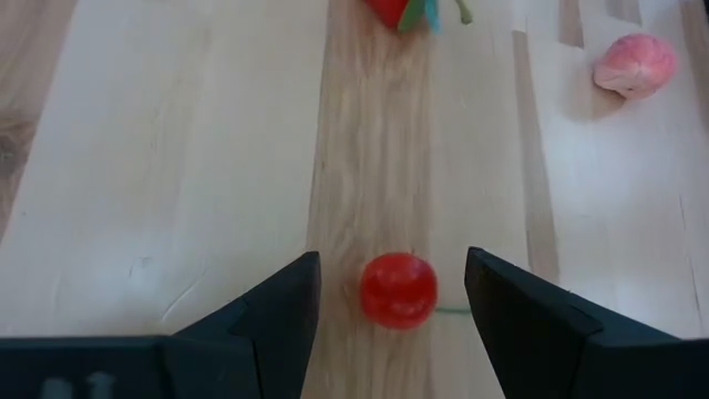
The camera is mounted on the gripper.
What is the current distance between the fingertips and the small red cherry? [inches] Return JSON. Answer: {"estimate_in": 0.3}
